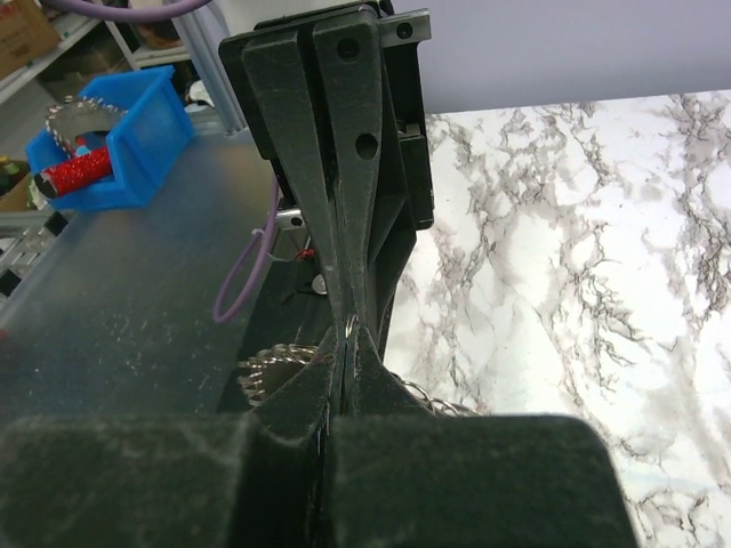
Checking the surface at (145, 223) against the surface at (251, 98), the one with less depth is the surface at (251, 98).
The surface at (675, 492) is at a depth of 315 mm.
The real-world distance between the surface at (347, 257) and the surface at (675, 492) is approximately 315 mm.
The surface at (512, 172) sits 565 mm from the camera.
The camera sees the surface at (541, 153) at a depth of 578 mm.
